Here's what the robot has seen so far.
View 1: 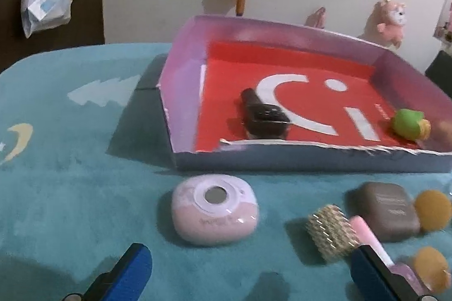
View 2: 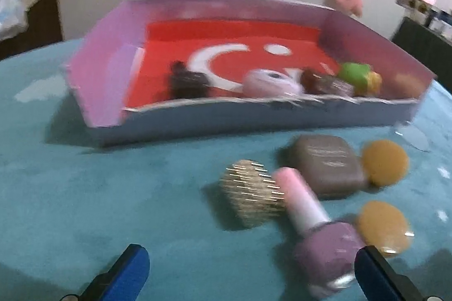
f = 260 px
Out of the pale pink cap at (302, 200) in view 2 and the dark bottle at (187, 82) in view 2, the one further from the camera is the dark bottle.
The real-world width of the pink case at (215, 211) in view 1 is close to 5.0 cm.
